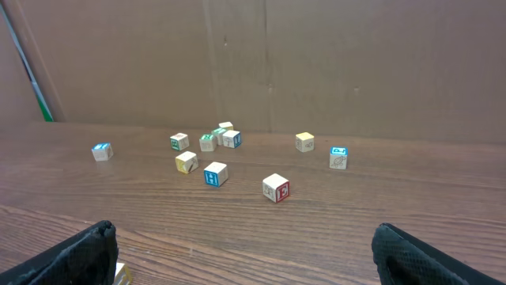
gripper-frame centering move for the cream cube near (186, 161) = Left: 0.126 metres and down: 0.170 metres.
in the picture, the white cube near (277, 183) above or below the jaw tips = Above.
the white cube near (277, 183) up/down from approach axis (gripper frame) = Down: 0.153 metres.
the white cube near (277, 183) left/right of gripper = Right.
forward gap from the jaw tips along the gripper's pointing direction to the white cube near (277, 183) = 0.265 metres.
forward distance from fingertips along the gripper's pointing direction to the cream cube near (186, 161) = 0.362 metres.
